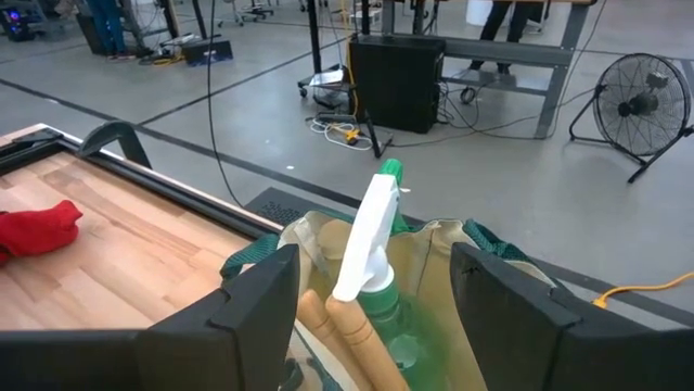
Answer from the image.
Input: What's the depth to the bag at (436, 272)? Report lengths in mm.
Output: approx. 215 mm
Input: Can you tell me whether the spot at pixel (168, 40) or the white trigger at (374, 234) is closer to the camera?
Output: the white trigger at (374, 234)
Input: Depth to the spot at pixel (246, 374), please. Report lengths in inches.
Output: approx. 2.5 in
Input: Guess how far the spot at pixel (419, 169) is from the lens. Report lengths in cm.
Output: approx. 211.9 cm
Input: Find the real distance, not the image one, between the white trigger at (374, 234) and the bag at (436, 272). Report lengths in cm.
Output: approx. 5.4 cm
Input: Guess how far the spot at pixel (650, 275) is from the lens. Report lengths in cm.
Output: approx. 140.6 cm
